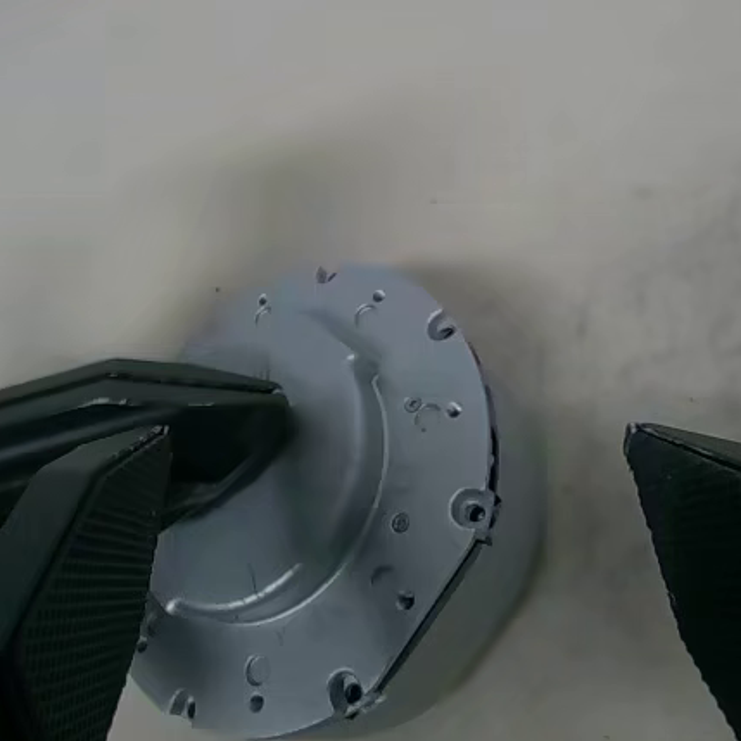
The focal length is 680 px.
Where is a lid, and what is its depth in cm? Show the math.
Position in the image: (354, 475)
Opposite edges: (289, 732), (368, 269)
Span in the image = sqrt((368 - 289)**2 + (732 - 269)**2) = 470 px
Actual span ~ 8.9 cm
Distance from the camera = focal length * actual span / span in the image = 680 * 8.9 / 470 = 12.9 cm
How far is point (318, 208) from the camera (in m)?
0.206
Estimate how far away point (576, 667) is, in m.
0.122
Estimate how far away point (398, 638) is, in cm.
10.9
